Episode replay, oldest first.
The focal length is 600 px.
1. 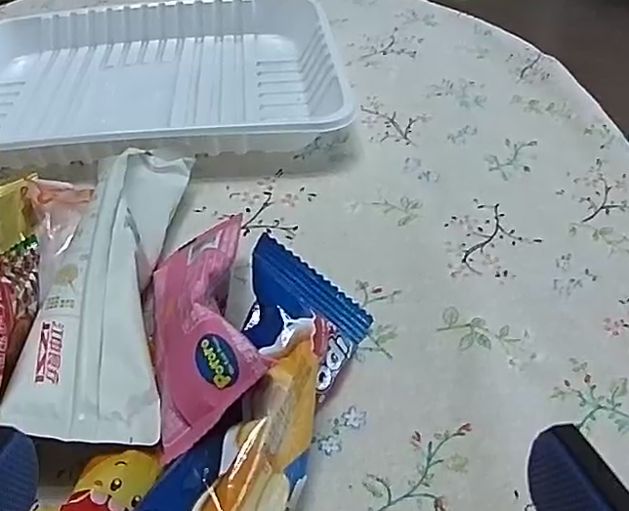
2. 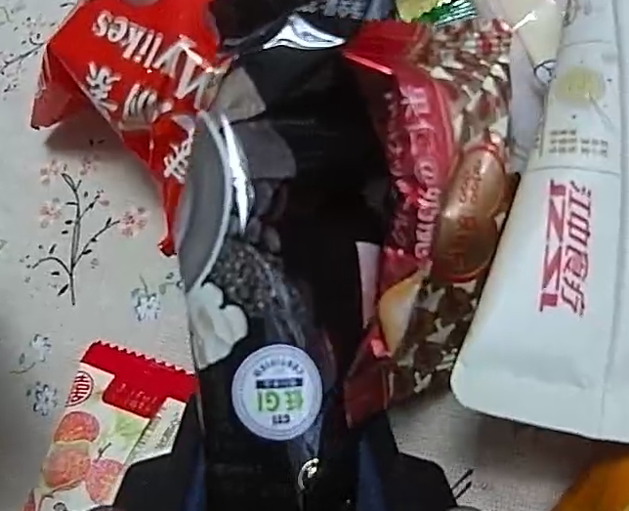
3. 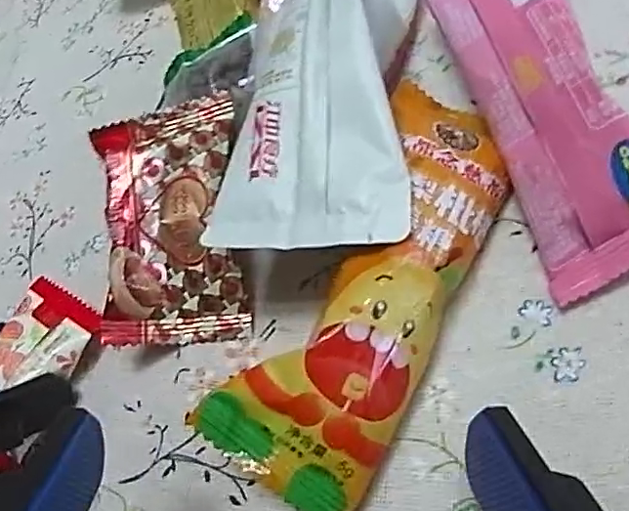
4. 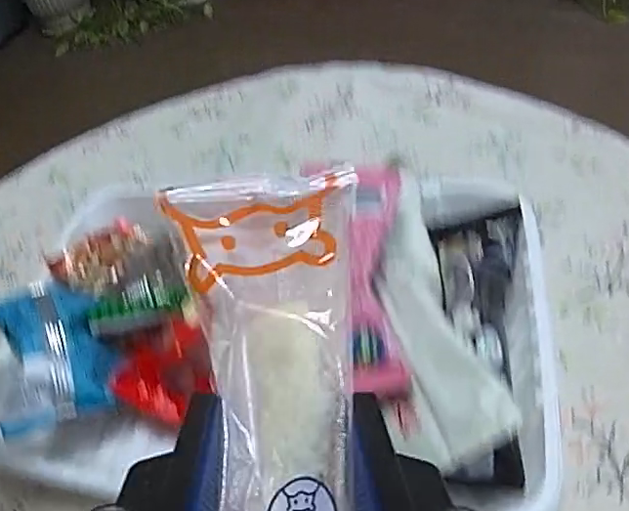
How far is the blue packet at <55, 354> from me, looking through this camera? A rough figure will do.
261 mm.
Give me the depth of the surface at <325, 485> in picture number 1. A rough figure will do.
198 mm.
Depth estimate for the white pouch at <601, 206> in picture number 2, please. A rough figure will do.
100 mm.
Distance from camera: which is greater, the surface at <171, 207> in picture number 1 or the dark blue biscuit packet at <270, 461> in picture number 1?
The surface at <171, 207> in picture number 1.
